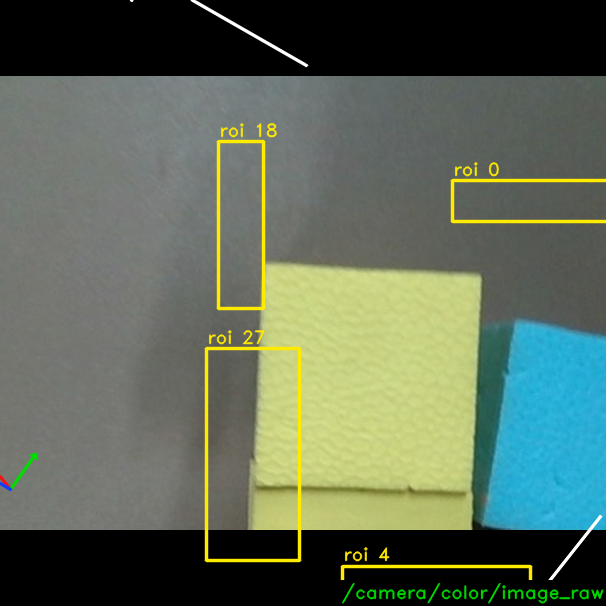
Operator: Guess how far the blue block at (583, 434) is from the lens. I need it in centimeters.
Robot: About 17.2 centimetres.
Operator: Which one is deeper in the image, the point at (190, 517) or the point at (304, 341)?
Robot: The point at (190, 517) lies farther out.
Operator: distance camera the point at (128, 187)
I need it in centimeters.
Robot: About 23.6 centimetres.
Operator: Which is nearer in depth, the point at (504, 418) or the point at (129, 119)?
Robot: The point at (504, 418).
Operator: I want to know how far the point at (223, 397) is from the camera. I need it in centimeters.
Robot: Depth: 23.2 centimetres.
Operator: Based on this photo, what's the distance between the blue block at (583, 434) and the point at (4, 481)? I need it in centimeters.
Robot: My estimate is 19.4 centimetres.
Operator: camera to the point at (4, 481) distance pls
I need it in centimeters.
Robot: Estimated at 22.3 centimetres.
